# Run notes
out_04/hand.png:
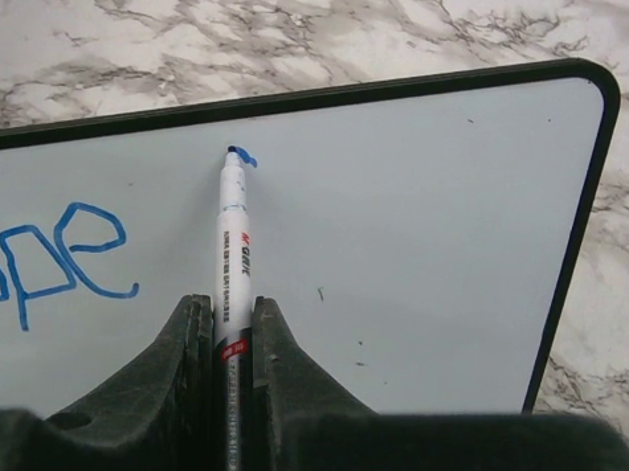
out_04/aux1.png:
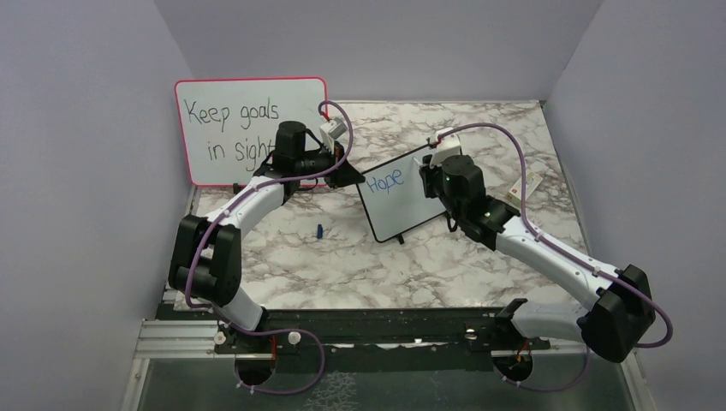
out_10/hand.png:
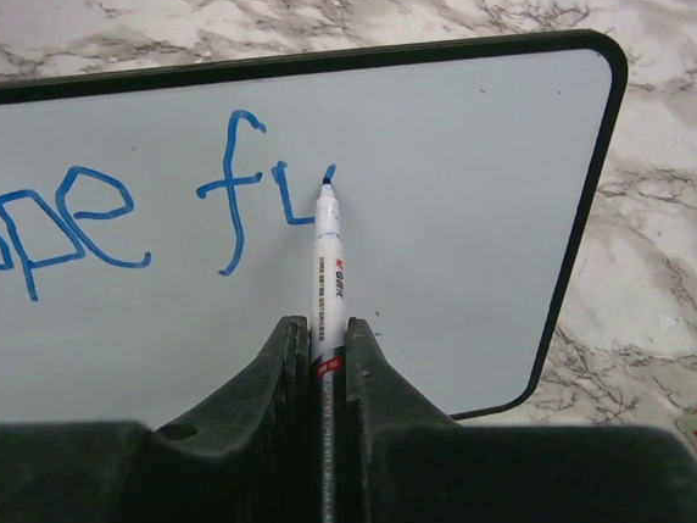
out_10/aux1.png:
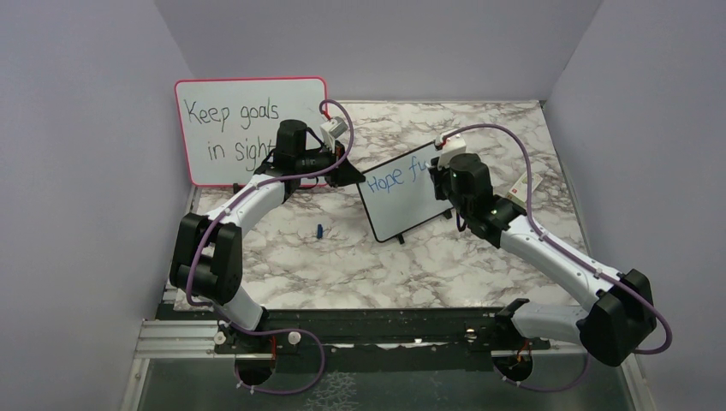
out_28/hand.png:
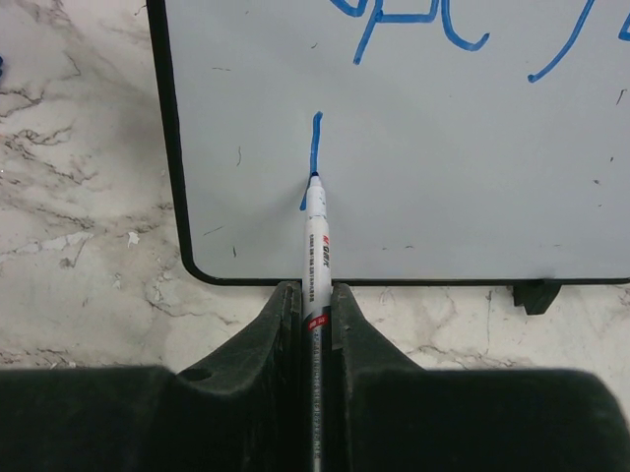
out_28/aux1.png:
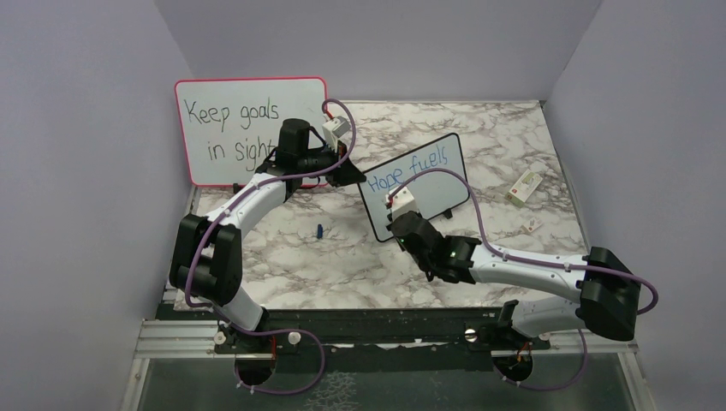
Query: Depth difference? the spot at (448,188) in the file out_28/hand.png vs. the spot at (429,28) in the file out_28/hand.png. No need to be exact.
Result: ~6 cm
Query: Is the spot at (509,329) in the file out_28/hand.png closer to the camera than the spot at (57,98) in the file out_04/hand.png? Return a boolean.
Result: true
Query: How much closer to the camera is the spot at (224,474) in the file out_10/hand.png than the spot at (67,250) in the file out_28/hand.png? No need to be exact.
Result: 20 cm
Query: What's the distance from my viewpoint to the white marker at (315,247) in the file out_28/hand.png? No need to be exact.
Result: ~16 cm
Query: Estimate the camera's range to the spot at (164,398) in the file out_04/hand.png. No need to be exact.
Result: ~8 cm
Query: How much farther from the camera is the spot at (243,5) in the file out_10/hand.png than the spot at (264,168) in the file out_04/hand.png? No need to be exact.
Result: 20 cm
